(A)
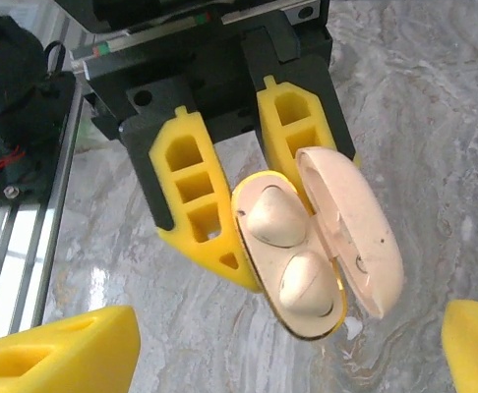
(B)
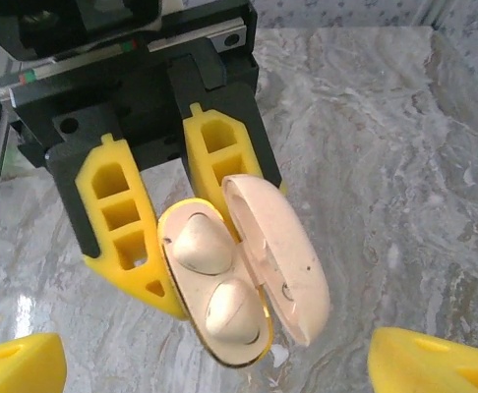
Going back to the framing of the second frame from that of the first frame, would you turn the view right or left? Right
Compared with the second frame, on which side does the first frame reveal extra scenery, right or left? Left
